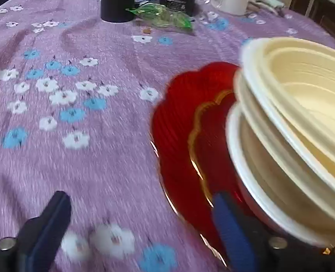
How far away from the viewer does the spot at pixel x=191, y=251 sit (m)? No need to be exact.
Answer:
Roughly 0.14 m
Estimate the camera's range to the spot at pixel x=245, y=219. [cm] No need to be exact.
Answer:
Roughly 9 cm
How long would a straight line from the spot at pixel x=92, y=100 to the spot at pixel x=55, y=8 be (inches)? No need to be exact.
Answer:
Roughly 12 in
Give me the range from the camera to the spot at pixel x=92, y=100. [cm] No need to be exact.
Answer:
Roughly 22 cm
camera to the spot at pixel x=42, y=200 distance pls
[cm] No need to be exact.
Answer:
Roughly 14 cm
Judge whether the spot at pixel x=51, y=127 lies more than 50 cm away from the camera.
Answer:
No
